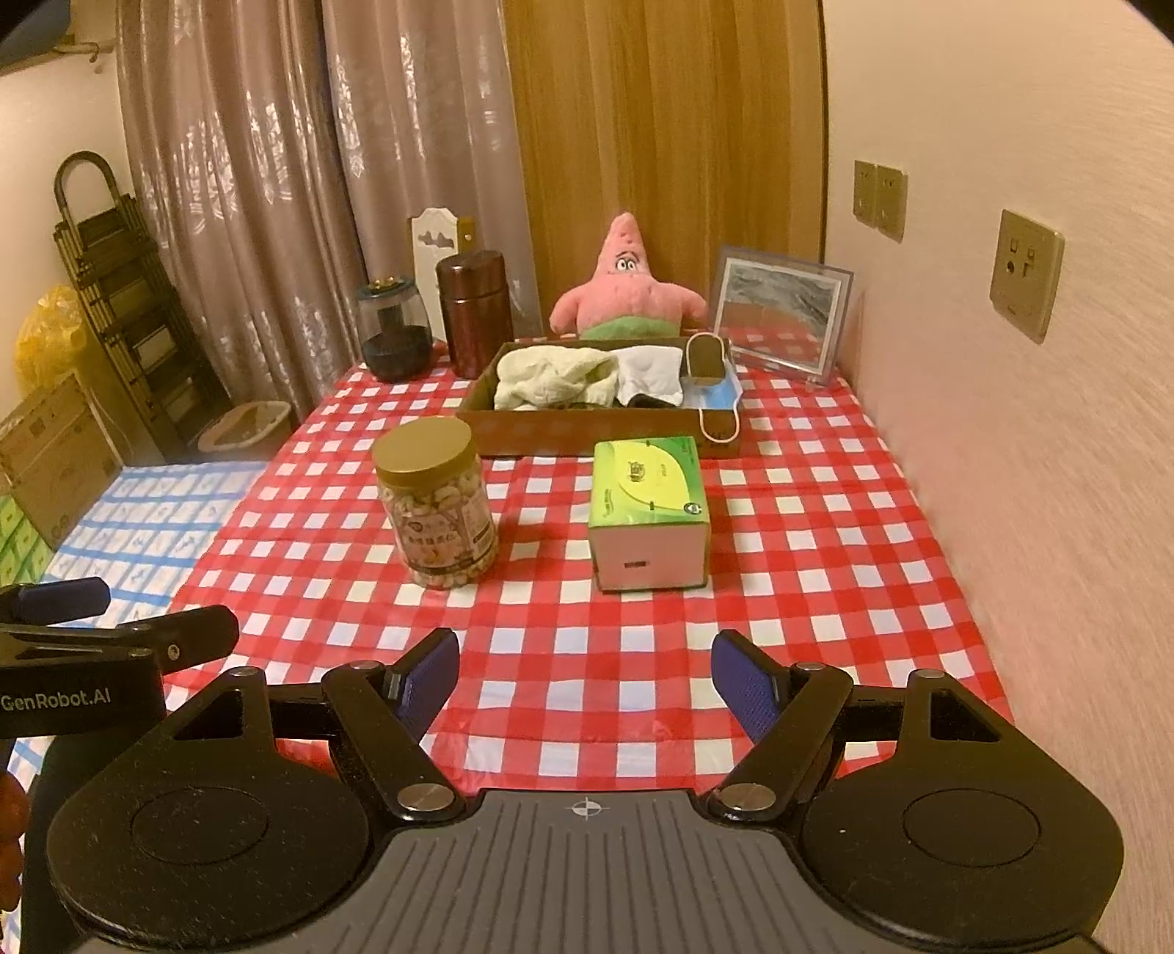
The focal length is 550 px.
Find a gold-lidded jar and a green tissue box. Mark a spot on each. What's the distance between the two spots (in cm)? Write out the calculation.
Gold-lidded jar: at (434, 507), depth ≈ 45.7 cm
Green tissue box: at (650, 514), depth ≈ 43.3 cm
Offset across the image ≈ 18.1 cm
Depth offset = 45.7 − 43.3 = 2.4 cm
Distance = √(offset across the image² + depth offset²) = √(18.1² + 2.4²) = 18.3 cm
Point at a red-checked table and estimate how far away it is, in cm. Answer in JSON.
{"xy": [808, 529], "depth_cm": 52.2}
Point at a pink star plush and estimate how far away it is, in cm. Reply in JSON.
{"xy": [624, 290], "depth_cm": 76.7}
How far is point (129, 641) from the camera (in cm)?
11.4
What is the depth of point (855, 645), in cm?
40.6
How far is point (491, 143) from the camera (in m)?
1.444
